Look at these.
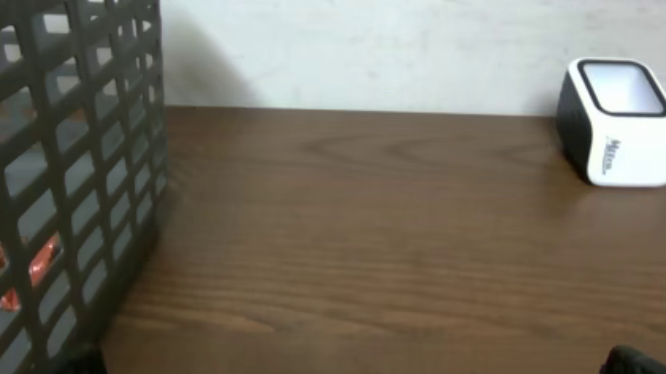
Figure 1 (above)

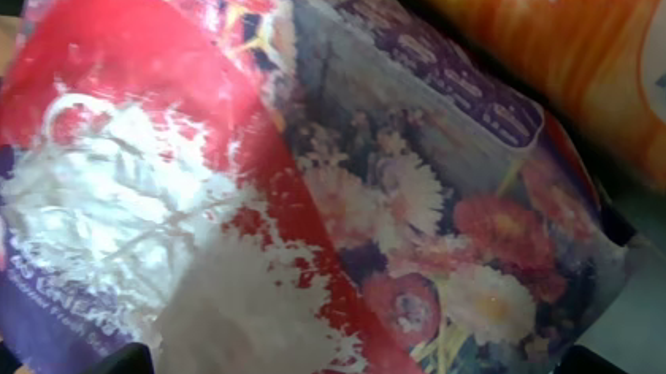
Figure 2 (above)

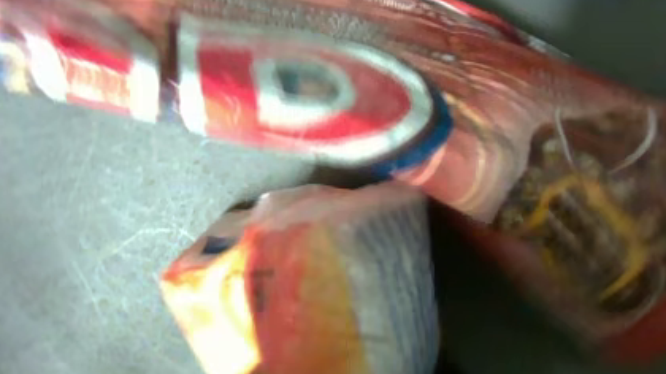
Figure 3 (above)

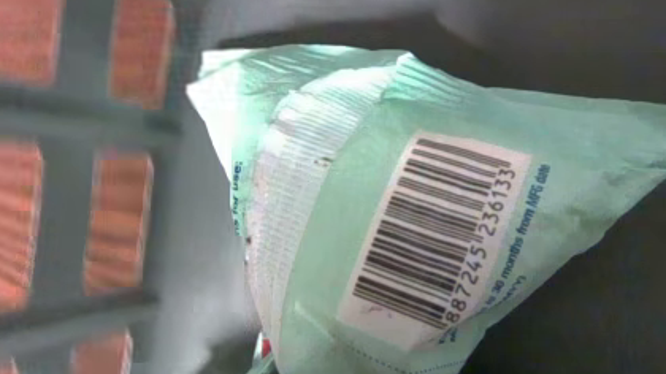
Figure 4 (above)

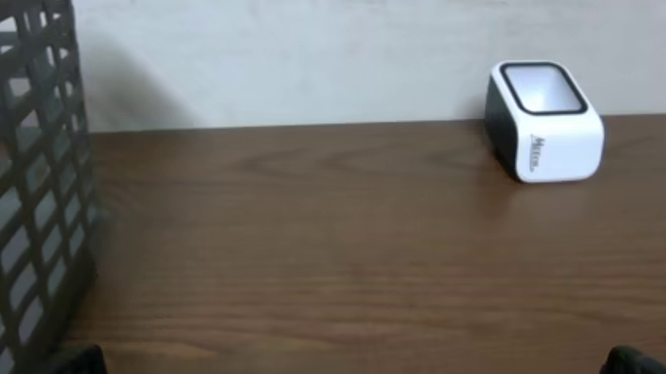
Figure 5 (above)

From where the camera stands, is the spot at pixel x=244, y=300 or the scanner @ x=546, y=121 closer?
The spot at pixel x=244, y=300
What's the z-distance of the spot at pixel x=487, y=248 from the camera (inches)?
16.0 inches
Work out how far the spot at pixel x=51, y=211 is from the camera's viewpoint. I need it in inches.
11.6 inches
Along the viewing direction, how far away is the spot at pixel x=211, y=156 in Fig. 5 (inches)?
21.5 inches
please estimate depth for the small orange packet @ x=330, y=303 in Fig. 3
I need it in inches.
2.6 inches
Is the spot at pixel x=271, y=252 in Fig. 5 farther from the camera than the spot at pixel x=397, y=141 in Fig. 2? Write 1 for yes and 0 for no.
1
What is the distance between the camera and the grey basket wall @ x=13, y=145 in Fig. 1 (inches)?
7.7 inches
